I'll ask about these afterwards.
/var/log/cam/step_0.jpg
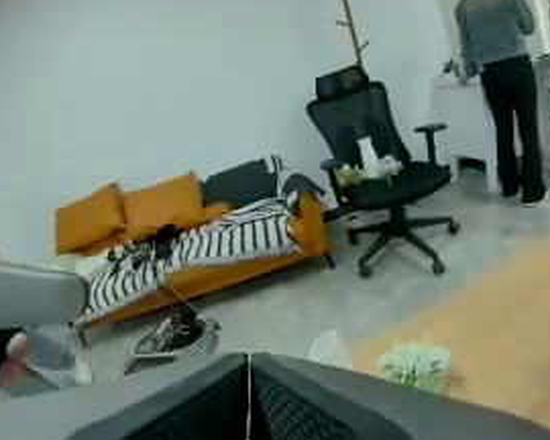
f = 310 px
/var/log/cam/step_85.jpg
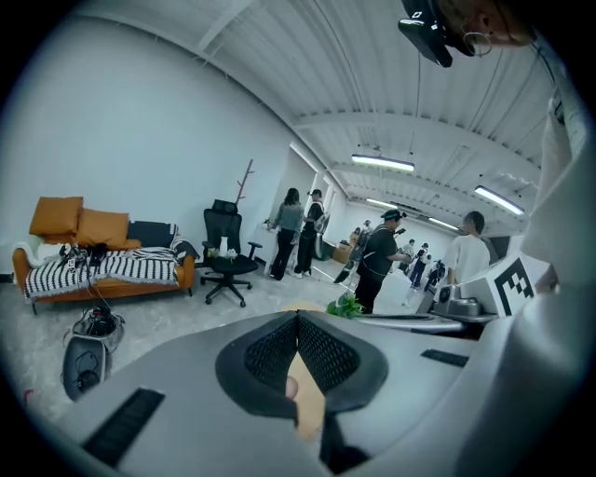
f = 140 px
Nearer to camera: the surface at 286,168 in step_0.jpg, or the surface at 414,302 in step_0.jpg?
surface at 414,302 in step_0.jpg
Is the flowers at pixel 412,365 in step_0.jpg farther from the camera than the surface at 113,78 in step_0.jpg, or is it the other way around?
surface at 113,78 in step_0.jpg
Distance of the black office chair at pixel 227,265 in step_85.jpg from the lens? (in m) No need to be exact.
1.4
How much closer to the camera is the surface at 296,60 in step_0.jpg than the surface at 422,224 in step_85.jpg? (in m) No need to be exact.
2.2
